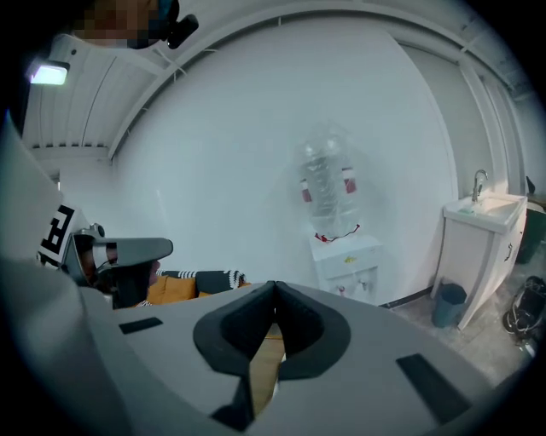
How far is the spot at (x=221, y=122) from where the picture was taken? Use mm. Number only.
759
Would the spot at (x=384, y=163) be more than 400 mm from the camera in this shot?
Yes.
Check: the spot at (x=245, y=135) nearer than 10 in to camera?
No.
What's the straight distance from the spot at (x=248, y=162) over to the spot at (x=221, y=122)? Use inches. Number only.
15.7
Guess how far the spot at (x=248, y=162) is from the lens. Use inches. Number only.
30.6
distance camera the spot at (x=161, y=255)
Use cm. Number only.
14.9
